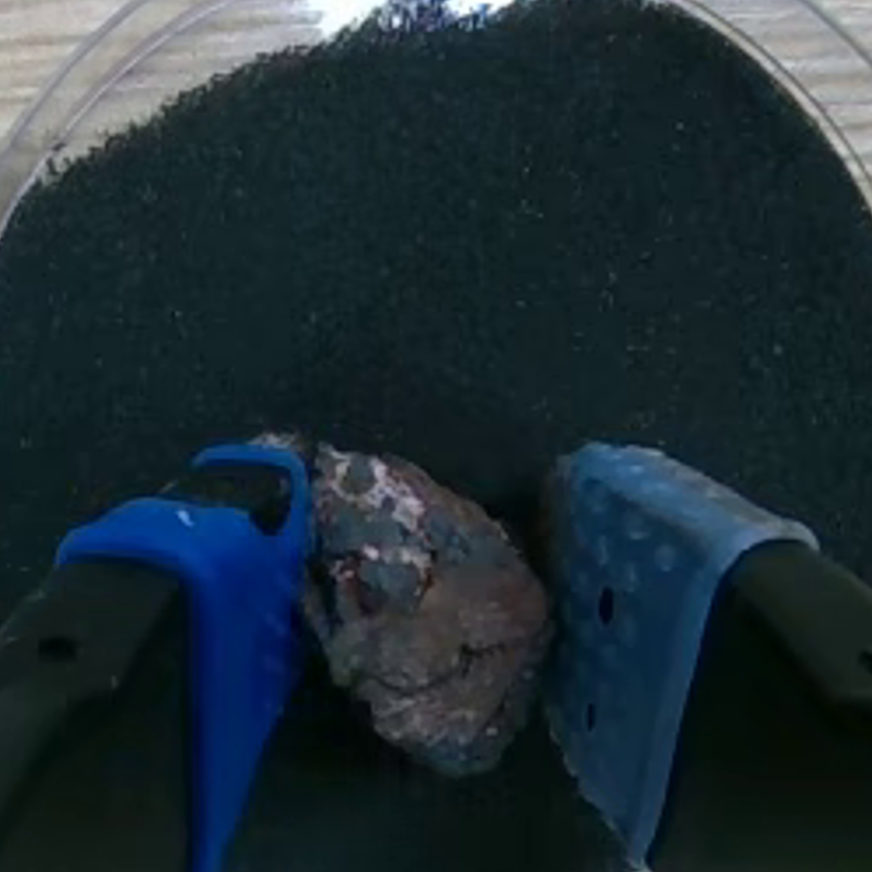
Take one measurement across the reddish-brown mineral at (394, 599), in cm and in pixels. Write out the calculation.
True size ≈ 2.4 cm
Endpoints: (310, 618), (529, 570)
Size in pixels = √((529 - 310)² + (618 - 570)²) = 224 px
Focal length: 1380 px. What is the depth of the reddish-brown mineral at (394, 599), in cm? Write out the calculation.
Distance from the camera = focal length × true size / size in pixels = 1380 × 2.4 / 224 = 14.8 cm
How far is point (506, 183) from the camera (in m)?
0.124
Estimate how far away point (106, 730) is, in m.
0.102
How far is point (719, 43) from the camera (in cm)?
12.6
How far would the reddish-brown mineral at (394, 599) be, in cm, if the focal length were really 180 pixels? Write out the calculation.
Distance from the camera = focal length × true size / size in pixels = 180 × 2.4 / 224 = 1.9 cm
